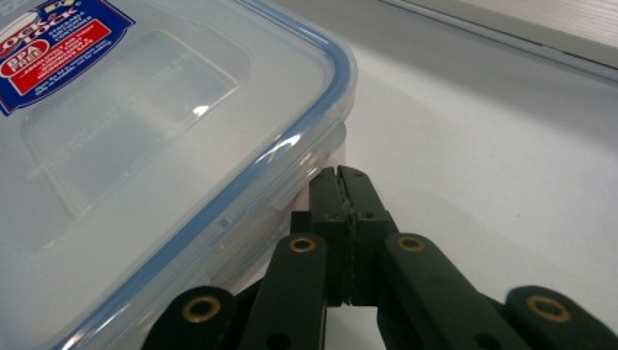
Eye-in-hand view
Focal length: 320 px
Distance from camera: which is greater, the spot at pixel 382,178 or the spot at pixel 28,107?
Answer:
spot at pixel 28,107
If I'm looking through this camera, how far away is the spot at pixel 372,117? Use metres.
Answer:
0.162
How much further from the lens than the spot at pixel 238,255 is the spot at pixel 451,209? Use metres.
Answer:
0.022
